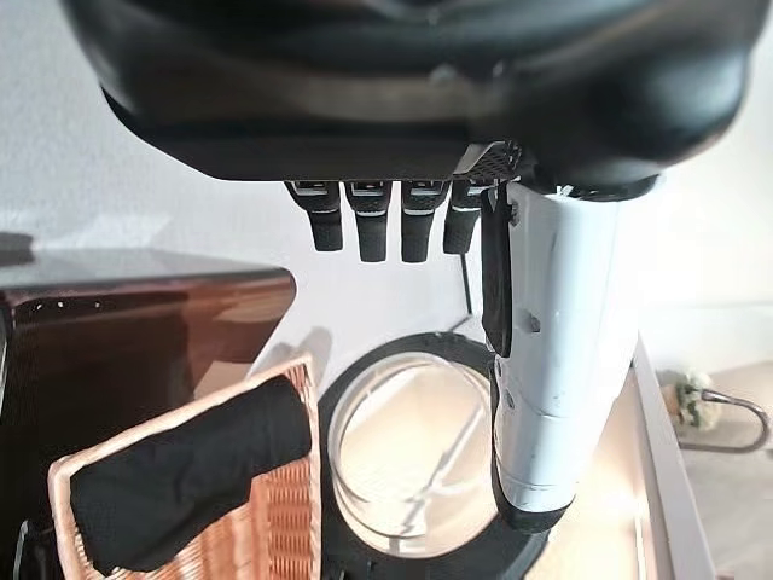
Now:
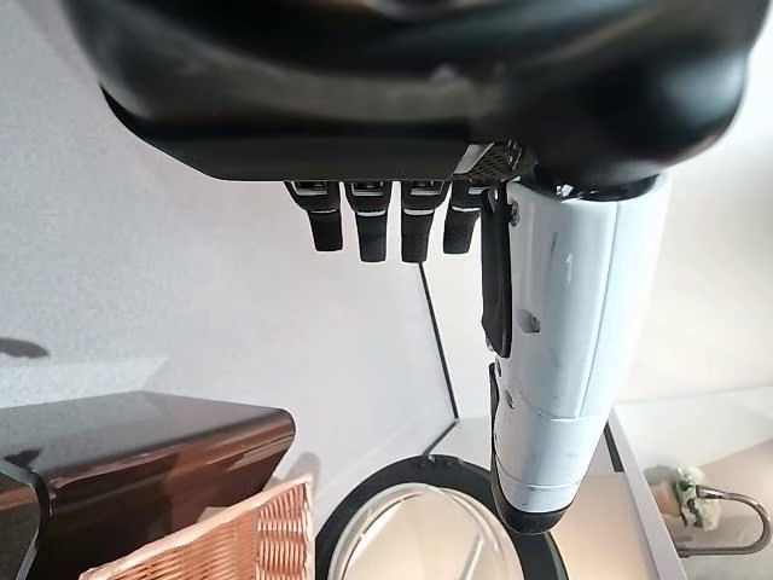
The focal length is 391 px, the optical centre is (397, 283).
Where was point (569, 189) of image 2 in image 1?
on the gripper
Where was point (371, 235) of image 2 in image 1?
on the gripper
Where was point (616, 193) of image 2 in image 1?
on the gripper
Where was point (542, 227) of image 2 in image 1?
on the gripper
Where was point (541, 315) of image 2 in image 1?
on the gripper
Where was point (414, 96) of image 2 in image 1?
on the gripper
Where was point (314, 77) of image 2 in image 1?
on the gripper
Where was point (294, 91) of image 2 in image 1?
on the gripper
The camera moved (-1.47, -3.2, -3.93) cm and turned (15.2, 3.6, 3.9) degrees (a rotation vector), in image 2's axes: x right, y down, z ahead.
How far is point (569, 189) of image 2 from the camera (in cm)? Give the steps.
In image 1: it moves with the camera, so can't triangulate
Estimated depth ≈ 6.2 cm
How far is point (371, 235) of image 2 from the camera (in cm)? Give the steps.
In image 1: it moves with the camera, so can't triangulate
Estimated depth ≈ 16.4 cm
